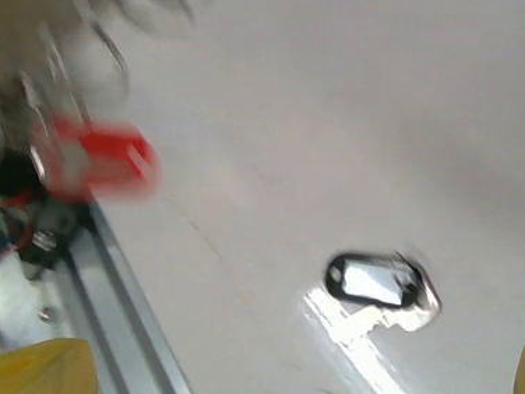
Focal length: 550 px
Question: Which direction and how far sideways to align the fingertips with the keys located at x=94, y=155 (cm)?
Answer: left 5.9 centimeters

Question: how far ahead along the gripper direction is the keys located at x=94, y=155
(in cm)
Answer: 6.9 centimeters

